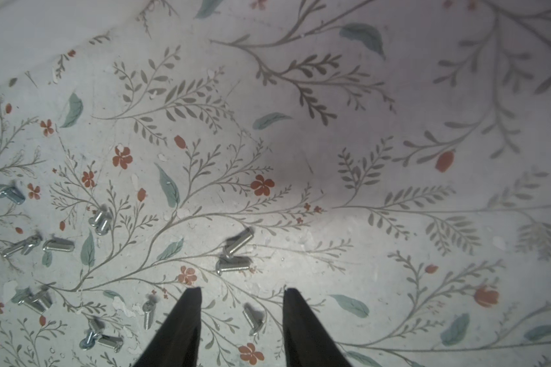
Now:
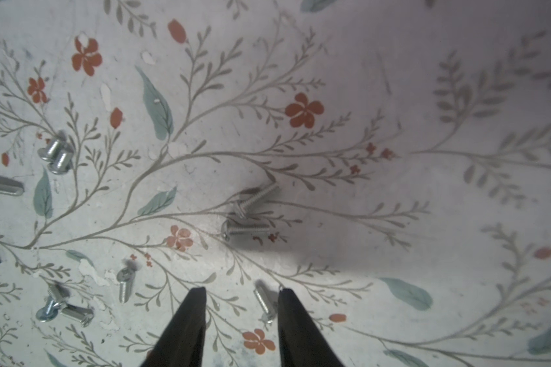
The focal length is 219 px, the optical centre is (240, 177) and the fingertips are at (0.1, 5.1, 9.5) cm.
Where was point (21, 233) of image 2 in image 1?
[69, 279]
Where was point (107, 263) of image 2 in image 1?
[134, 298]
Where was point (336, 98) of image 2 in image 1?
[281, 177]
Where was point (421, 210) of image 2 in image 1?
[346, 244]
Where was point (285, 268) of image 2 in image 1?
[263, 292]
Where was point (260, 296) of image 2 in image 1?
[248, 316]
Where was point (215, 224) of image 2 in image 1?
[212, 263]
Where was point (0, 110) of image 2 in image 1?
[61, 192]
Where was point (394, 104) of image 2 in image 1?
[317, 179]
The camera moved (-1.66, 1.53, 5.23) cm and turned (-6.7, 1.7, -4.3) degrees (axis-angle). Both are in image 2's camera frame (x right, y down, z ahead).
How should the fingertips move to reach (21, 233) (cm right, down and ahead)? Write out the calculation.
Same point in image 1: (69, 279)
Lens distortion: small
With the camera's turn undone = (69, 279) rotated by (6.7, -1.7, 4.3) degrees = (60, 239)
Disparity in x = 60 - 21 = 39 px
Pixels from centre = 60 - 240 = -180 px
Depth = (focal length × move right - pixels from centre × move ahead) / disparity = (219 × (-1.66) - (-180) × 5.23) / 39 = (-363.54 - (-941.4)) / 39 = 577.86 / 39 = 14.8 cm
Right of the camera ≈ -14.9 cm
Down from the camera ≈ 3.6 cm
Offset = (right, down, depth) - fingertips = (-14.9, 3.6, 14.8) - (0.1, 5.1, 9.5) = (-15.0, -1.5, 5.3) cm
If I closed now, would that point be between the fingertips? no
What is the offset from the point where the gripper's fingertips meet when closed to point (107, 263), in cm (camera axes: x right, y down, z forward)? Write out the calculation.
Same point in image 1: (134, 298)
Lens distortion: small
With the camera's turn undone = (134, 298) rotated by (6.7, -1.7, 4.3) degrees = (124, 260)
Disparity in x = 124 - 107 = 17 px
Pixels from centre = 124 - 240 = -116 px
Depth = (focal length × move right - pixels from centre × move ahead) / disparity = (219 × (-1.66) - (-116) × 5.23) / 17 = (-363.54 - (-606.68)) / 17 = 243.14 / 17 = 14.3 cm
Right of the camera ≈ -8.7 cm
Down from the camera ≈ 5.3 cm
Offset = (right, down, depth) - fingertips = (-8.7, 5.3, 14.3) - (0.1, 5.1, 9.5) = (-8.8, 0.2, 4.8) cm
If I closed now, would that point be between the fingertips? no
